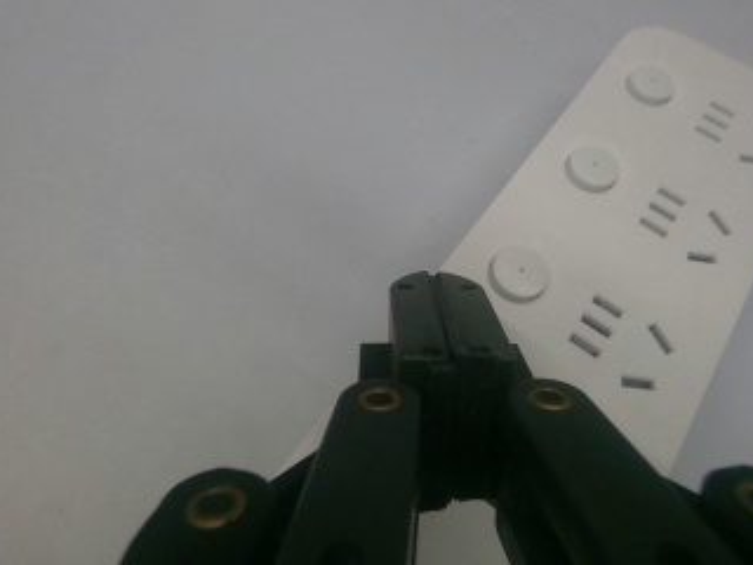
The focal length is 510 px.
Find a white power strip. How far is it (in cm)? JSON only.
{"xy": [612, 250], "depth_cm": 14.0}
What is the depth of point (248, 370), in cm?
14.9
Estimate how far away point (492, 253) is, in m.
0.138
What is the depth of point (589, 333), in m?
0.129
